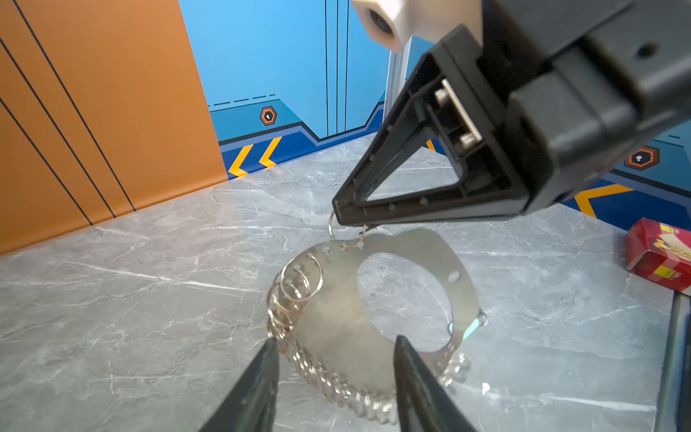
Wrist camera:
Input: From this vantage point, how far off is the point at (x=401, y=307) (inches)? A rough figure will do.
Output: 13 in
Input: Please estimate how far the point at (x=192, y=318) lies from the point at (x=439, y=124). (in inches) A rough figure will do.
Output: 14 in
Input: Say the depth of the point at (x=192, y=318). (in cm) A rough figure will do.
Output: 32 cm
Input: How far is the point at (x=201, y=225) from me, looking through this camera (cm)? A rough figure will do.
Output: 46 cm
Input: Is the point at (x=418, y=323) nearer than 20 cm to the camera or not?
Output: no
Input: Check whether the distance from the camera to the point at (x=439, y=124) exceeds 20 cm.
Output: no
